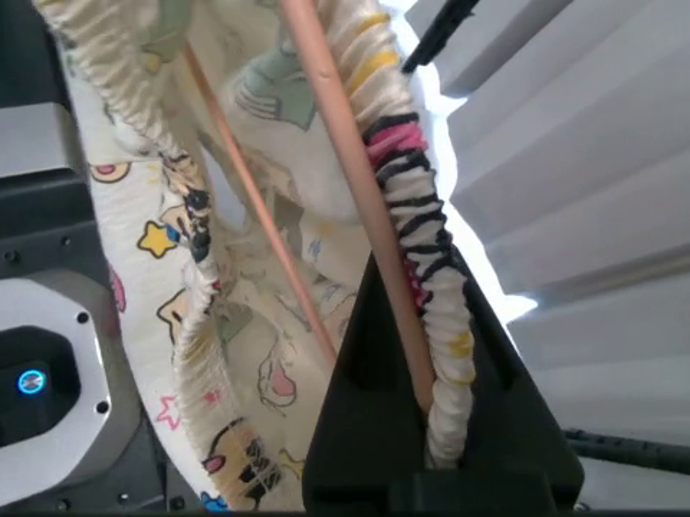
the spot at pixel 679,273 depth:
809 mm
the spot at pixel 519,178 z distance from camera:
1069 mm
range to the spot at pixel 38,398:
301 mm
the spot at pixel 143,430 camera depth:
322 mm
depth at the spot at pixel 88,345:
310 mm
